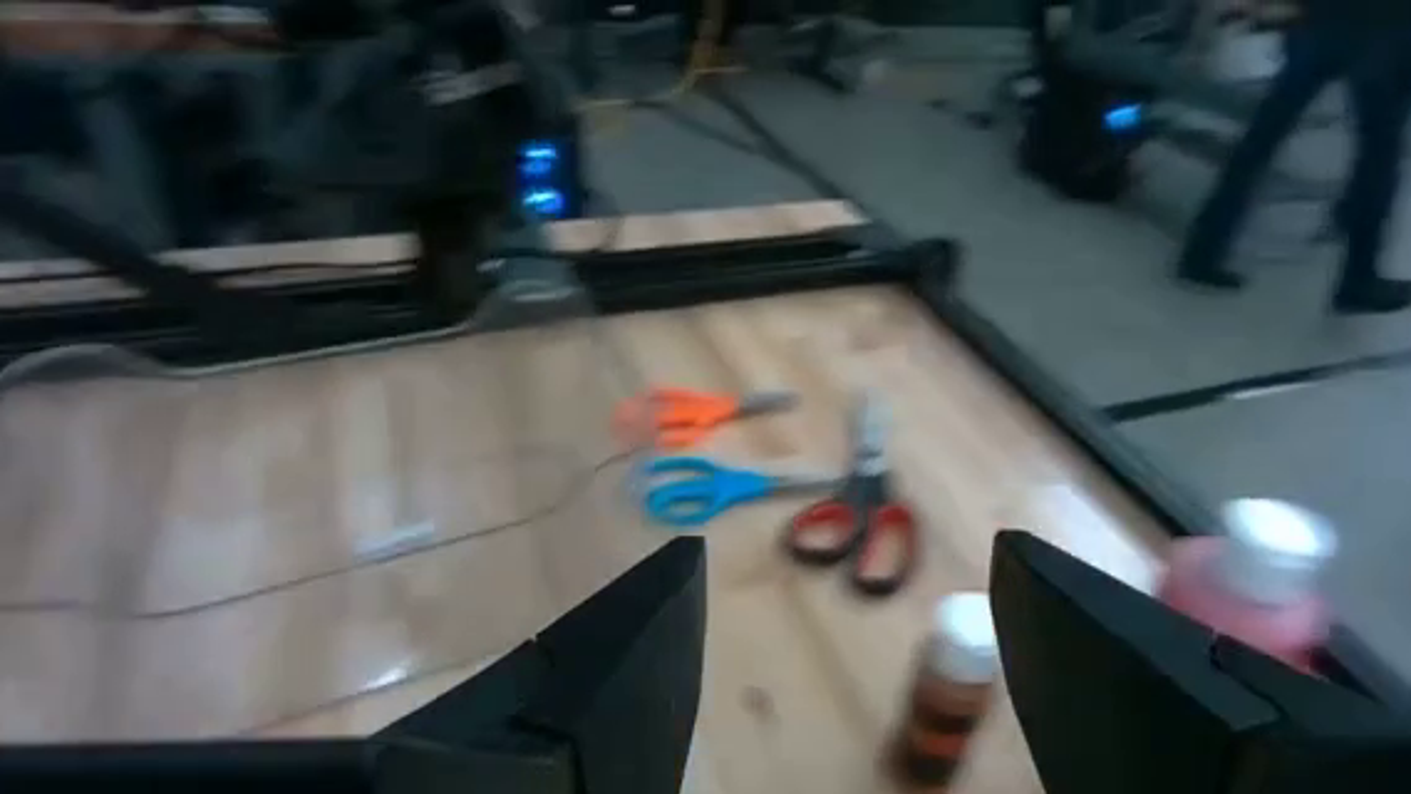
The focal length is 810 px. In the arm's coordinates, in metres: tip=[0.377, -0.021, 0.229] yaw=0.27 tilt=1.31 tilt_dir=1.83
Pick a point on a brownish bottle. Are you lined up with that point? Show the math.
Brownish bottle: at (943, 695)
Where the gripper would land if lowered vertically: below the picture
Gap right in the picture ~ 0.054 m
Gap up in the picture ~ 0.113 m
Picture right, in the arm's axes = (cos(yaw), sin(yaw)) = (cos(0.27), sin(0.27)) = (0.964, 0.267)
Picture up, in the arm's axes = (-sin(yaw), cos(yaw)) = (-0.267, 0.964)
Move = gap right * picture right + gap up * picture up = 0.054 * (0.964, 0.267) + 0.113 * (-0.267, 0.964) = (0.022, 0.123) m
New position = tip + move = (0.377, -0.021) + (0.022, 0.123) = (0.399, 0.102) m
Length of the move = sqrt(0.022**2 + 0.123**2) = 0.125 m
Lined up (within 0.02 m)? 0.125 >= 0.02, so no
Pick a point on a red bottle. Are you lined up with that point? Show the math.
Red bottle: at (1251, 591)
Where the gripper would land if lowered vertically: below the picture
Gap right in the picture ~ 0.139 m
Gap up in the picture ~ 0.101 m
Picture right, in the arm's axes = (cos(yaw), sin(yaw)) = (cos(0.27), sin(0.27)) = (0.964, 0.267)
Picture up, in the arm's axes = (-sin(yaw), cos(yaw)) = (-0.267, 0.964)
Move = gap right * picture right + gap up * picture up = 0.139 * (0.964, 0.267) + 0.101 * (-0.267, 0.964) = (0.107, 0.134) m
New position = tip + move = (0.377, -0.021) + (0.107, 0.134) = (0.484, 0.113) m
Length of the move = sqrt(0.107**2 + 0.134**2) = 0.171 m
Lined up (within 0.02 m)? 0.171 >= 0.02, so no
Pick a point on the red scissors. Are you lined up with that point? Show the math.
Red scissors: at (854, 527)
Where the gripper would land if lowered vertically: below the picture
Gap right in the picture ~ 0.035 m
Gap up in the picture ~ 0.268 m
Picture right, in the arm's axes = (cos(yaw), sin(yaw)) = (cos(0.27), sin(0.27)) = (0.964, 0.267)
Picture up, in the arm's axes = (-sin(yaw), cos(yaw)) = (-0.267, 0.964)
Move = gap right * picture right + gap up * picture up = 0.035 * (0.964, 0.267) + 0.268 * (-0.267, 0.964) = (-0.038, 0.268) m
New position = tip + move = (0.377, -0.021) + (-0.038, 0.268) = (0.339, 0.247) m
Length of the move = sqrt((-0.038)**2 + 0.268**2) = 0.271 m
Lined up (within 0.02 m)? 0.271 >= 0.02, so no
